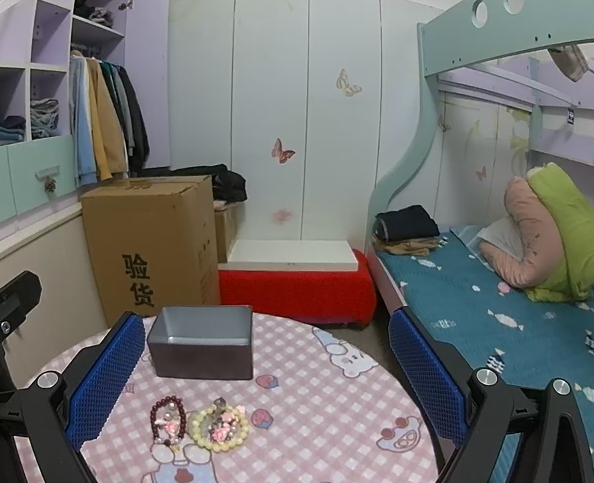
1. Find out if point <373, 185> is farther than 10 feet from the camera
No
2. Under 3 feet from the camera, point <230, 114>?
No
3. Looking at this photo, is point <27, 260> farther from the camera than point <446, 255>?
No
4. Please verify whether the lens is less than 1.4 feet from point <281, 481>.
Yes
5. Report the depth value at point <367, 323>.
5 feet
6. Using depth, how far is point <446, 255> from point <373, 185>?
2 feet
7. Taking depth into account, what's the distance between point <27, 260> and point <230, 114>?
4 feet
